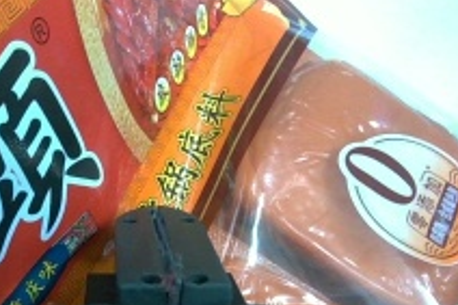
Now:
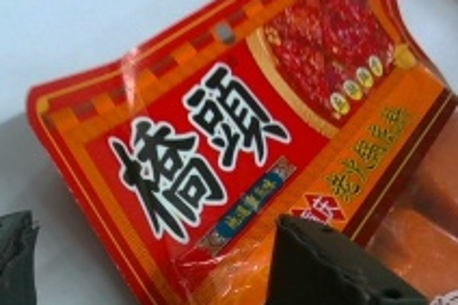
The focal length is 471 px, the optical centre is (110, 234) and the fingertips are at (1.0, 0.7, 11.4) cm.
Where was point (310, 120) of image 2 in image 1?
[128, 134]
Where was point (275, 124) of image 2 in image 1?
[88, 156]
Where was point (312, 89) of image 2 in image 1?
[139, 75]
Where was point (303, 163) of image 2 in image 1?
[107, 217]
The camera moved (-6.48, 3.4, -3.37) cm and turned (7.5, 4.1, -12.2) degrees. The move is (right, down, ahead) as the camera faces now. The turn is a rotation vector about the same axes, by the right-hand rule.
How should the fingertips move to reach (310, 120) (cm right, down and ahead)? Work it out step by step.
Same point in image 1: (128, 134)
Lens distortion: small
Without the rotation = (128, 134) rotated by (-7.5, -4.1, 12.2) degrees = (108, 199)
Parallax in x = 108 − 310 = -202 px
Pixels from centre = 108 − 110 = -2 px
Depth = (focal length × move right − pixels from centre × move ahead) / parallax = (471 × (-6.48) − (-2) × (-3.37)) / (-202) = (-3052.08 − 6.74) / (-202) = -3058.82 / (-202) = 15.1 cm
Right of the camera = (x − centre x) × depth / focal length = (310 − 110) × 15.1 / 471 = 6.4 cm
Down from the camera = (y − centre y) × depth / focal length = (120 − 234) × 15.1 / 471 = -3.7 cm
From the fingertips = (right, down, depth) − fingertips = (6.4, -3.7, 15.1) − (1.0, 0.7, 11.4) = (5.4, -4.4, 3.7) cm
Would closing now pinch that exact spot? no
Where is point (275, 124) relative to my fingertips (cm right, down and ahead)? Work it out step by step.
Same point in image 1: (88, 156)
Lens distortion: small
Without the rotation = (88, 156) rotated by (-7.5, -4.1, 12.2) degrees = (65, 211)
Parallax in x = 65 − 275 = -210 px
Pixels from centre = 65 − 110 = -45 px
Depth = (focal length × move right − pixels from centre × move ahead) / parallax = (471 × (-6.48) − (-45) × (-3.37)) / (-210) = (-3052.08 − 151.65) / (-210) = -3203.73 / (-210) = 15.3 cm
Right of the camera = (x − centre x) × depth / focal length = (275 − 110) × 15.3 / 471 = 5.4 cm
Down from the camera = (y − centre y) × depth / focal length = (124 − 234) × 15.3 / 471 = -3.6 cm
From the fingertips = (right, down, depth) − fingertips = (5.4, -3.6, 15.3) − (1.0, 0.7, 11.4) = (4.4, -4.3, 3.9) cm
Would closing now pinch that exact spot? no
